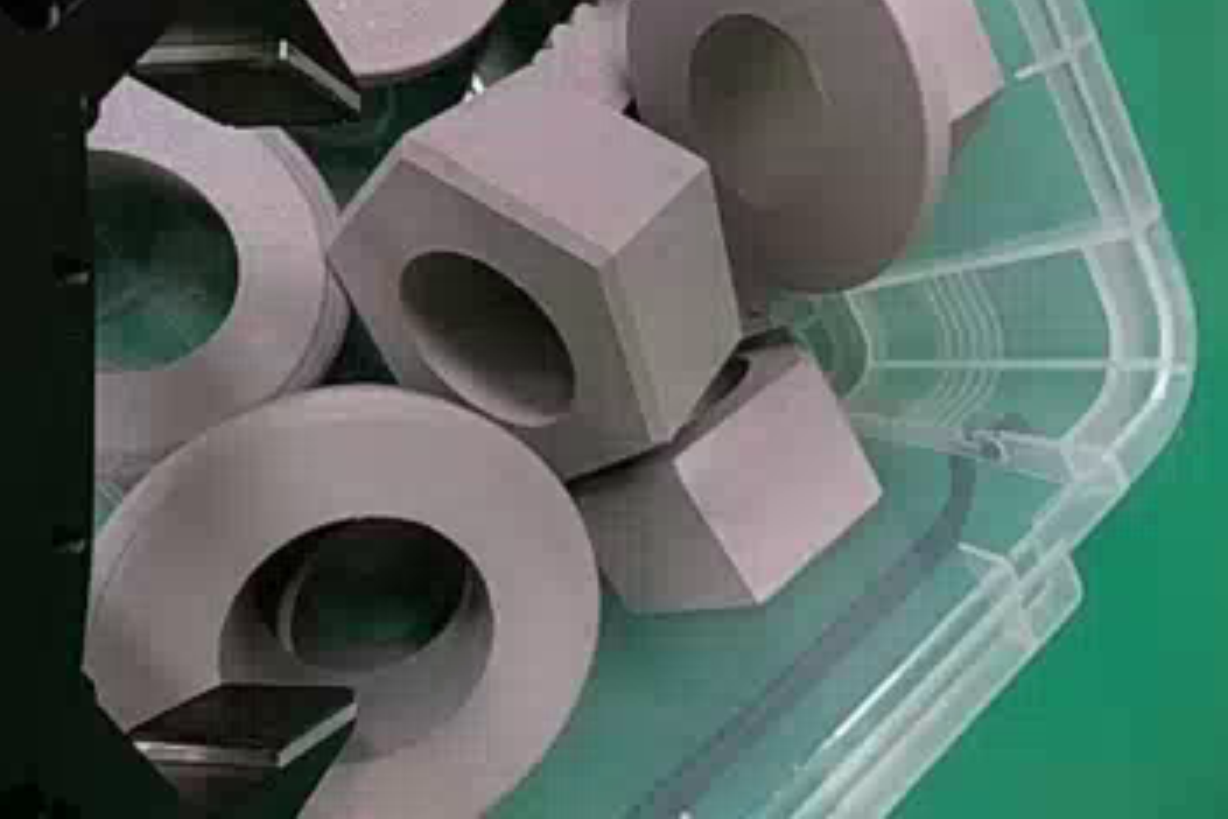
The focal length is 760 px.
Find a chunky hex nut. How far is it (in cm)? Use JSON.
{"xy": [530, 264], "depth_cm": 15.7}
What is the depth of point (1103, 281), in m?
0.208
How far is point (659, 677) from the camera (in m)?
0.209
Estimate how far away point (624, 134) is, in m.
0.174
